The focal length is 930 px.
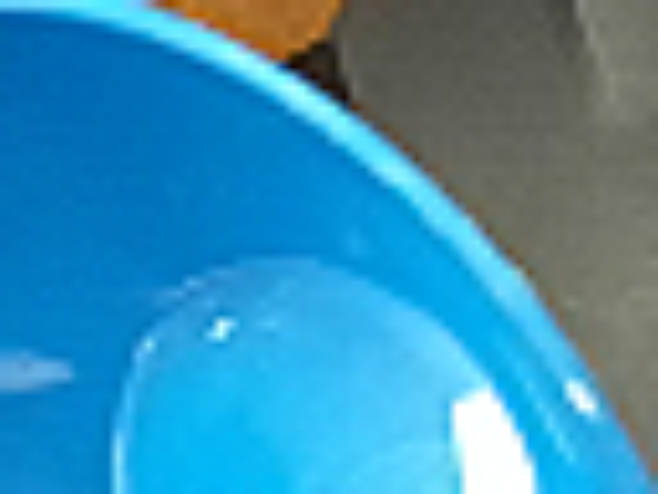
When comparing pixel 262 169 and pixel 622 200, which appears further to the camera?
pixel 622 200

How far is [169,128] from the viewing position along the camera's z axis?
0.456 ft

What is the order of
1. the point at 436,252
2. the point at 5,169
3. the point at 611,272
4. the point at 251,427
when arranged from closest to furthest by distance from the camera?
1. the point at 436,252
2. the point at 5,169
3. the point at 251,427
4. the point at 611,272

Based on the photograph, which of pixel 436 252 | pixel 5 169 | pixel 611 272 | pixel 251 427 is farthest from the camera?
pixel 611 272

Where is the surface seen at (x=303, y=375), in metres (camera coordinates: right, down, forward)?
(-0.004, 0.023, 0.168)

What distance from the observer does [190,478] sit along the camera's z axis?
7.15 inches

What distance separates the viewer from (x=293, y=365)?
168mm

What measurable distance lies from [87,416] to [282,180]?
0.073 m

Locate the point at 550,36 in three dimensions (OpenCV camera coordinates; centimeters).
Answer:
(11.3, -10.9, 46.8)

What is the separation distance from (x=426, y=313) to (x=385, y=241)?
1.9cm

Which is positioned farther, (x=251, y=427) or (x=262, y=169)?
(x=251, y=427)

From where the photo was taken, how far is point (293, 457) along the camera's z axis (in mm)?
170

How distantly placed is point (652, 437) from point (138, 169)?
0.329 metres

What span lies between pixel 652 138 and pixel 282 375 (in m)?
0.317

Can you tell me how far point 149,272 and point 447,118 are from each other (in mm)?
344

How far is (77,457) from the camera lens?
0.186 metres

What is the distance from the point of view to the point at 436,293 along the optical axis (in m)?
0.140

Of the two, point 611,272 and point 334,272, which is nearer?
point 334,272

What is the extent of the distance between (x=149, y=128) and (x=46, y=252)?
0.038 meters

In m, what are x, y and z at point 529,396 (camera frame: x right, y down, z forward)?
(0.026, 0.019, 0.116)

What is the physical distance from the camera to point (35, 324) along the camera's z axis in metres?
0.175

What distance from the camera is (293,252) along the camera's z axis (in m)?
0.160

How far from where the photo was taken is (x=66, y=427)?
18.4 centimetres
